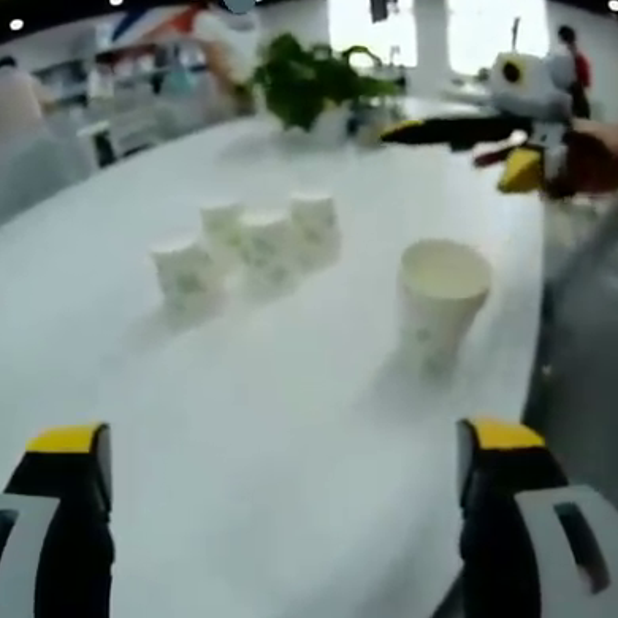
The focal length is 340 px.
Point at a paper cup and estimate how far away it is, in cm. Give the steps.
Location: (186, 271)
Opposite edges: (159, 283), (215, 267)
Apparent span = sqrt((215 - 159)^2 + (283 - 267)^2) = 58 px
Physical span: about 5.9 cm
Distance = focal length * physical span / apparent span = 340 * 5.9 / 58 = 34.6 cm
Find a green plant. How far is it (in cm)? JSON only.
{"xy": [301, 81], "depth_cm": 66.7}
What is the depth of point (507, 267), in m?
0.361
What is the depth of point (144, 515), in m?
0.187
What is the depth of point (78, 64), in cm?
346.8
